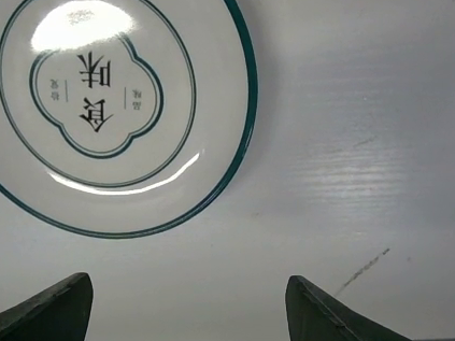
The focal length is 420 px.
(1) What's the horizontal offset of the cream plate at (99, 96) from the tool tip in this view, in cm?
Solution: 5.3 cm to the left
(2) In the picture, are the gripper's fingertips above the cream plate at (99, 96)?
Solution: no
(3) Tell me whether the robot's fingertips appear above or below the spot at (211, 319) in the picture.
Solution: above
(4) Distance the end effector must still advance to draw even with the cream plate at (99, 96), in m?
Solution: 0.142 m
